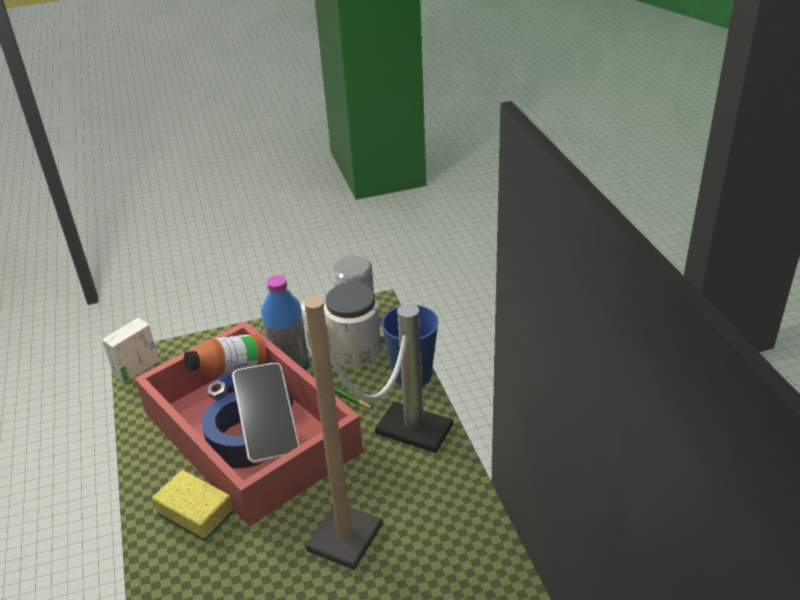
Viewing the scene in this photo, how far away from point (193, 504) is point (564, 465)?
0.673 metres

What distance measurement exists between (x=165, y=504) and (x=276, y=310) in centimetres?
33.5

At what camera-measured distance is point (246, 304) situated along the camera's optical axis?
2.743m

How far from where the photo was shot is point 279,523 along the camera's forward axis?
3.935ft

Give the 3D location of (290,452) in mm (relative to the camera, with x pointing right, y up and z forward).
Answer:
(-150, -209, 1201)

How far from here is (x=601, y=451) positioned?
1.371 meters

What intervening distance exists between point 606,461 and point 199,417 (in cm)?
63.6

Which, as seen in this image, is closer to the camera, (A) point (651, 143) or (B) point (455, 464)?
(B) point (455, 464)

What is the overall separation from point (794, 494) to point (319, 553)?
1.905 ft

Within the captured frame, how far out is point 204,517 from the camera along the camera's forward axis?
116.7cm

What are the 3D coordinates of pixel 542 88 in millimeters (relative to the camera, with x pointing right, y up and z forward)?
(634, 941, 3906)

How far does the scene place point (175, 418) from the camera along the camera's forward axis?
49.77 inches

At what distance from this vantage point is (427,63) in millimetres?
4191

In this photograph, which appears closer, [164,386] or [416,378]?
[416,378]

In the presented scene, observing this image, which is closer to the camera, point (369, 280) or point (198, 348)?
point (198, 348)

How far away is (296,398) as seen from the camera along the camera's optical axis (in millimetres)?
1378

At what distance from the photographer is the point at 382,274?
2.836 m
